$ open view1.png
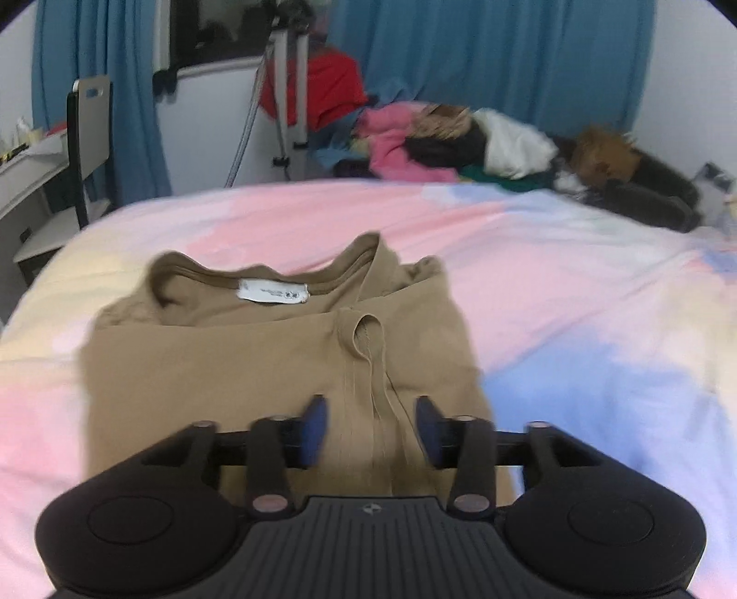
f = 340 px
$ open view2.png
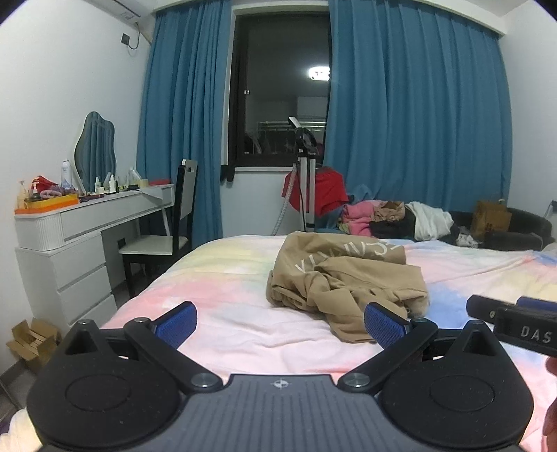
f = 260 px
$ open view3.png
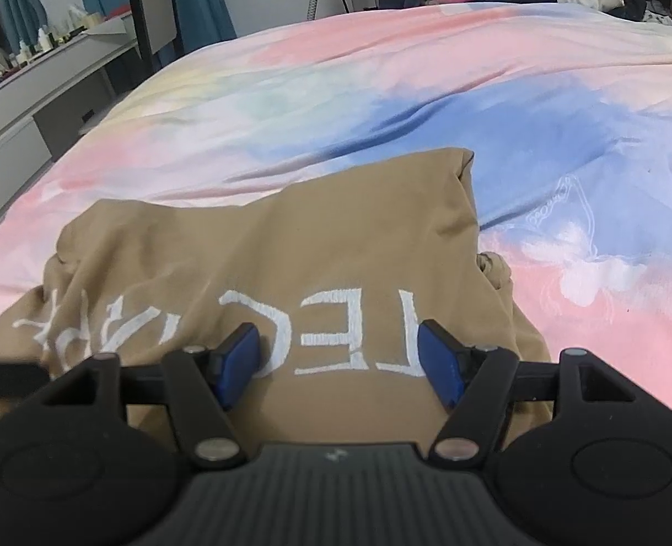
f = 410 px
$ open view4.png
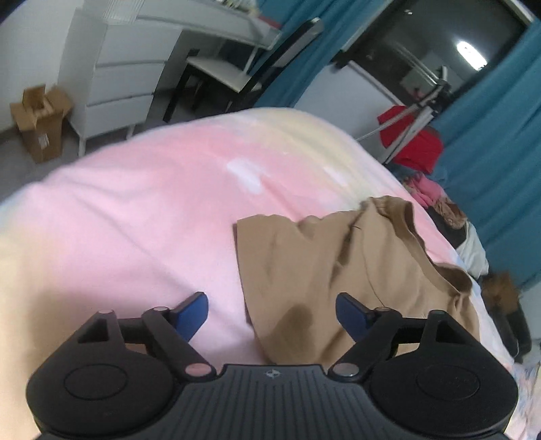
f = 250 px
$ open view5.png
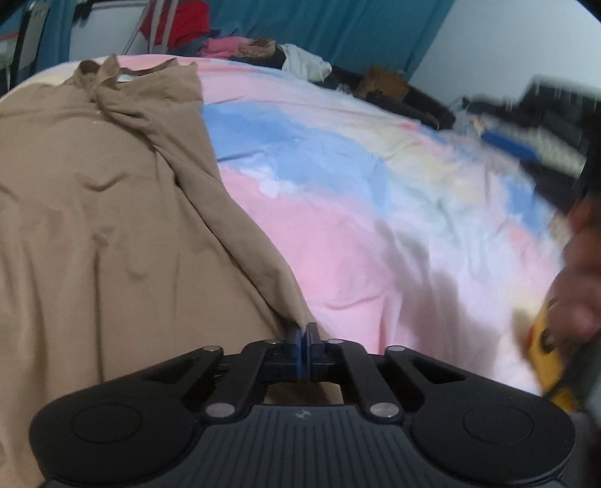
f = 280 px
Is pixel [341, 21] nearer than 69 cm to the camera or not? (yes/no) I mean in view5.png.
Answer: No
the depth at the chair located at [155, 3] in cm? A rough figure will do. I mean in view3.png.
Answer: 118 cm
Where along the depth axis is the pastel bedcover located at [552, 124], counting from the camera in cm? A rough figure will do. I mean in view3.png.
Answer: 30 cm
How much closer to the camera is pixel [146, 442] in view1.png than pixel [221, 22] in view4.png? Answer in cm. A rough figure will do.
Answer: 76 cm
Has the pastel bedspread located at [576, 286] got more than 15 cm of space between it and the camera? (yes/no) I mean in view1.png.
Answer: Yes
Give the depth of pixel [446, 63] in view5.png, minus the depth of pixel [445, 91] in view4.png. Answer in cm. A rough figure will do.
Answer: 81 cm
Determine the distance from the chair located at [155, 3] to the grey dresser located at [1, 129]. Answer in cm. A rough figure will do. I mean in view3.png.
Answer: 73 cm
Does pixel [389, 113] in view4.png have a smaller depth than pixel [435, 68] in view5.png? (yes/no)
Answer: Yes
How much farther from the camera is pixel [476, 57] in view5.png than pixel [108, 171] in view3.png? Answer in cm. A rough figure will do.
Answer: 98 cm
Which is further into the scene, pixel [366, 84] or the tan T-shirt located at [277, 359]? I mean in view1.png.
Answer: Pixel [366, 84]
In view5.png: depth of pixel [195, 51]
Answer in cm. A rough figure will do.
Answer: 118 cm
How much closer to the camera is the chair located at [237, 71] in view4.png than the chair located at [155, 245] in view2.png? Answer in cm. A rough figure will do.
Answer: 28 cm
